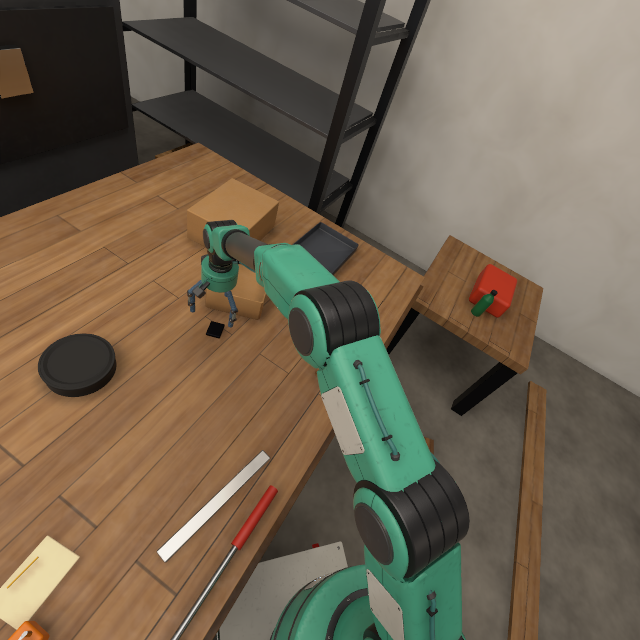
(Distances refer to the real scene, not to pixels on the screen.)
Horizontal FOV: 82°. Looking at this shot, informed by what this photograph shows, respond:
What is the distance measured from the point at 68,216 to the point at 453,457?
2264 mm

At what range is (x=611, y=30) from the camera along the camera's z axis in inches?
74.13

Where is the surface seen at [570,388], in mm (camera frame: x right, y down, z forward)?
(1909, 522, 2801)

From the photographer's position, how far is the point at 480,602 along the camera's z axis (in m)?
1.734

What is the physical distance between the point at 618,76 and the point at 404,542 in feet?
8.708

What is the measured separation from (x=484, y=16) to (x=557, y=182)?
1.070 meters

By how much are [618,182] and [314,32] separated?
7.280 feet

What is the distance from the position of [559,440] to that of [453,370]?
810 mm

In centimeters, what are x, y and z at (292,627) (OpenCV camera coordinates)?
(-5.4, 60.8, 72.7)

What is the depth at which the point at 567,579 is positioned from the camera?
1.907 metres

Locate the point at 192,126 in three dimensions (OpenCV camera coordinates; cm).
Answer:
(-85.3, -129.4, 245.9)

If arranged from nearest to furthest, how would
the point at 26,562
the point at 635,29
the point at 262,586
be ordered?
the point at 26,562 < the point at 262,586 < the point at 635,29

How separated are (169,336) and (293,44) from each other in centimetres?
256.5

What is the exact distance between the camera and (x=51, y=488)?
2.867 feet

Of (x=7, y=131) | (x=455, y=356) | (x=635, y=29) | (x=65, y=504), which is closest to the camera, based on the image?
(x=65, y=504)

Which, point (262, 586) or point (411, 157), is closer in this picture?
point (262, 586)

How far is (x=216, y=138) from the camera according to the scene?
8.020ft

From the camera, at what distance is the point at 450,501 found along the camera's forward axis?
18.10 inches

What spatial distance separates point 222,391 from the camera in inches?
44.81

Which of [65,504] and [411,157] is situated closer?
[65,504]

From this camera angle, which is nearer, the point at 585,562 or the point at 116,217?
the point at 116,217

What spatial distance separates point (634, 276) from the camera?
97.35 inches

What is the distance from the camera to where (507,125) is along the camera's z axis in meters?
2.335
